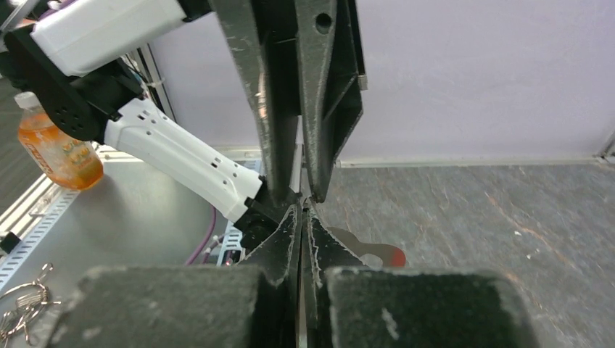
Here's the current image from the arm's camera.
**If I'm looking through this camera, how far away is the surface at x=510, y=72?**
Around 24.3 inches.

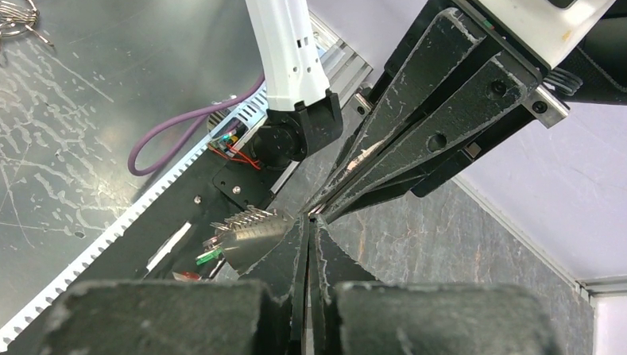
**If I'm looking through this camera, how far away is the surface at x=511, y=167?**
Around 27.2 inches.

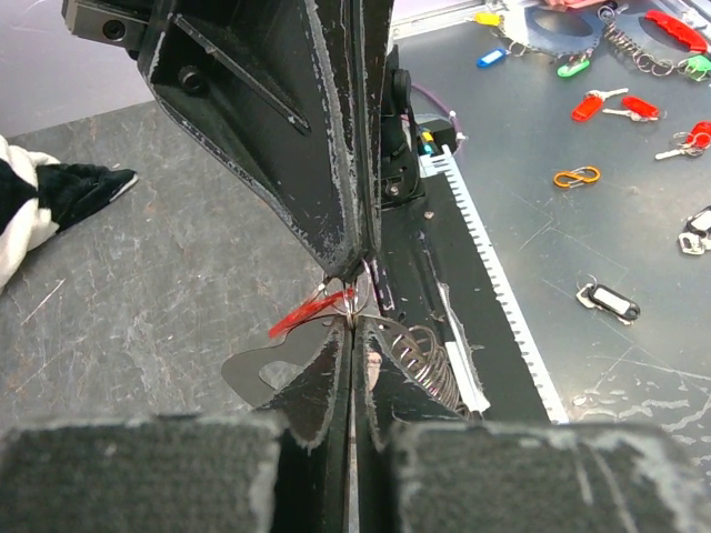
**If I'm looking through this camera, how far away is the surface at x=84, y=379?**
Around 19.7 inches.

